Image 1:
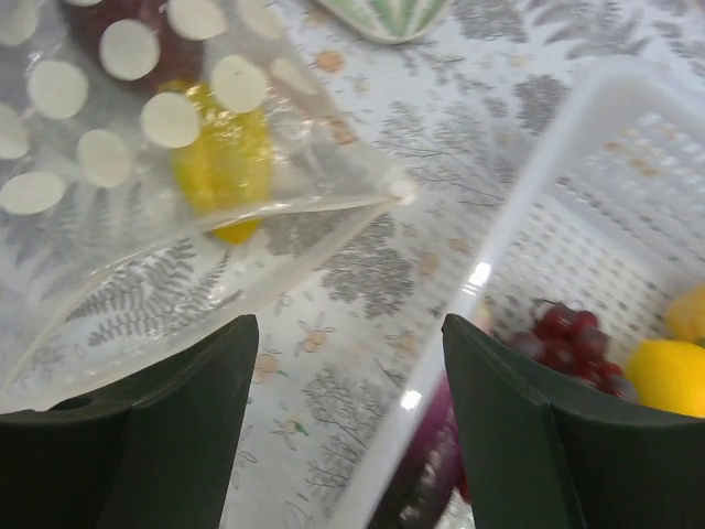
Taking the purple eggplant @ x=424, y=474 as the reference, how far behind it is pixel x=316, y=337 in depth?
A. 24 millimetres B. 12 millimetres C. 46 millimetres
C.
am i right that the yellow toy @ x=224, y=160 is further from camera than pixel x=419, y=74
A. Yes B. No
B.
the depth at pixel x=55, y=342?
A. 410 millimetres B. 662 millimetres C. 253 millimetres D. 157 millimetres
C.
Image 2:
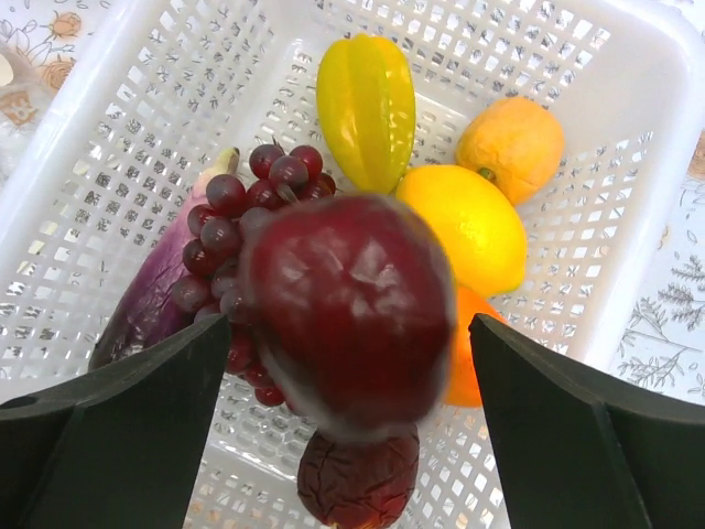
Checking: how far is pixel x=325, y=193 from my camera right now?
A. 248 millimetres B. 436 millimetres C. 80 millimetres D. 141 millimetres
A.
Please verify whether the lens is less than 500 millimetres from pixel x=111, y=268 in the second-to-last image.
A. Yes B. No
A.
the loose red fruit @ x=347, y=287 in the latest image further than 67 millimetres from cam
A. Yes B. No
A.
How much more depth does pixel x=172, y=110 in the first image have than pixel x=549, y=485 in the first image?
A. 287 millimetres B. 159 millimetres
B.
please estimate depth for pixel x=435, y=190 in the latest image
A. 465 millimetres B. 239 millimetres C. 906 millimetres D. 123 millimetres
B.
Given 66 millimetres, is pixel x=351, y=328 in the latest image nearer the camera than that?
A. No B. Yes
A.
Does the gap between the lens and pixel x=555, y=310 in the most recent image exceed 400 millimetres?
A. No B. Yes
A.
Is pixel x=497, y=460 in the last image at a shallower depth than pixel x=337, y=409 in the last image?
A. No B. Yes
B.
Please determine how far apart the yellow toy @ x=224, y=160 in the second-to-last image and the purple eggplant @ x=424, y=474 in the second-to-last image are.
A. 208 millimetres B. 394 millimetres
A.
